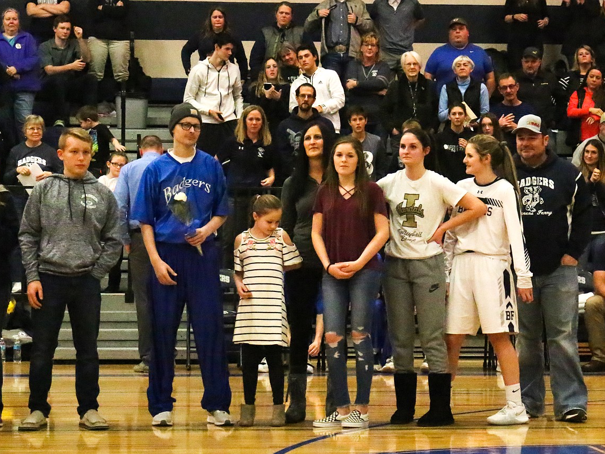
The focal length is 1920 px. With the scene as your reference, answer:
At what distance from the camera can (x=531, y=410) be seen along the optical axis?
41.3 feet

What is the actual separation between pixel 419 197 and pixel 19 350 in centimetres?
767

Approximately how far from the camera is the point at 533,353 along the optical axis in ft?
41.5

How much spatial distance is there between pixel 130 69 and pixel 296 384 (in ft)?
44.8

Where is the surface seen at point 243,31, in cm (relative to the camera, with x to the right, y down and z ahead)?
(-86, -286, 2820)

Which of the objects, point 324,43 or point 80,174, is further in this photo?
point 324,43

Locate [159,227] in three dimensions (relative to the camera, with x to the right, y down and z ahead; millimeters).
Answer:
(-887, 2, 11914)

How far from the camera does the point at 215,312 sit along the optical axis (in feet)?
39.1

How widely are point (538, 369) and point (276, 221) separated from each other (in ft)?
6.57

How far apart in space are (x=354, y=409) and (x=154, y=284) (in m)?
1.46

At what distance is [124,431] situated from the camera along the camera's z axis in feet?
37.5

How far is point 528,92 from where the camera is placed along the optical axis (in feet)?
79.3

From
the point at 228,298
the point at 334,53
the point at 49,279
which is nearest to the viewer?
the point at 49,279

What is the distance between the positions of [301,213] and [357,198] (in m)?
0.68

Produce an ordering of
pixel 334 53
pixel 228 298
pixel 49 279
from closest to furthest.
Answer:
pixel 49 279 < pixel 228 298 < pixel 334 53

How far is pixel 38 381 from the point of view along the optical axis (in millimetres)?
11633

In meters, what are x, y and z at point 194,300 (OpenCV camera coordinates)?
(-0.67, 0.45, 11.87)

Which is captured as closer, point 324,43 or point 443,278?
point 443,278

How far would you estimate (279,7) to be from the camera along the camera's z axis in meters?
24.5

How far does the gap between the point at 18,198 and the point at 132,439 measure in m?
8.56

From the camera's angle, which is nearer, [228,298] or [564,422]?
[564,422]

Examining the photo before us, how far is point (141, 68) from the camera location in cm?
2597

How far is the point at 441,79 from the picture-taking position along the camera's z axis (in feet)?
77.1
